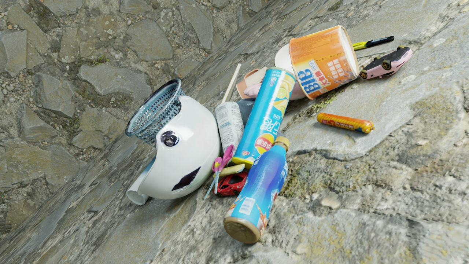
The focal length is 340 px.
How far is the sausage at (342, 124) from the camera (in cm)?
61.5
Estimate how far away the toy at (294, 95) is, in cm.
84.4
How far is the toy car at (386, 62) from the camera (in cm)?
66.6
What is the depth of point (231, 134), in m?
0.738
